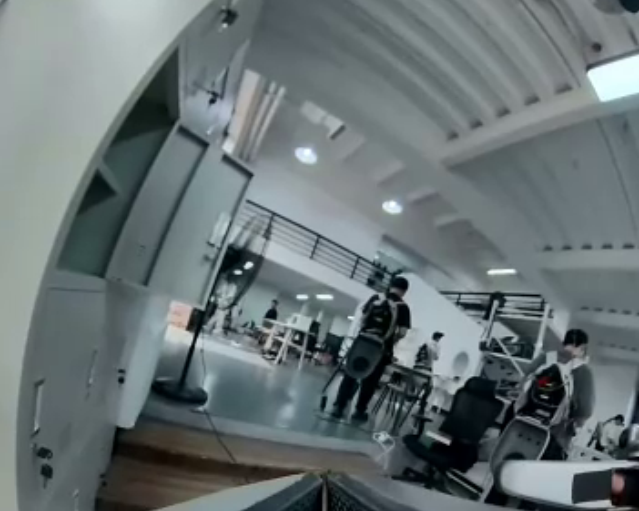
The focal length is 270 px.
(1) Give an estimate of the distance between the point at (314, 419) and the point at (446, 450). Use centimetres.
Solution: Approximately 116.8 centimetres.
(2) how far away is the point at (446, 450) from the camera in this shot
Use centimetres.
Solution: Approximately 172.8 centimetres.
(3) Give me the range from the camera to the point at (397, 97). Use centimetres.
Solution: Approximately 213.2 centimetres.
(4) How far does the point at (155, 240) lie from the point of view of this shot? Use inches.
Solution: Approximately 24.1 inches.
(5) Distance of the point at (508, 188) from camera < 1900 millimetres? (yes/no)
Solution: No.
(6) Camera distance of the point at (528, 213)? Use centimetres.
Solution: Approximately 257.6 centimetres.
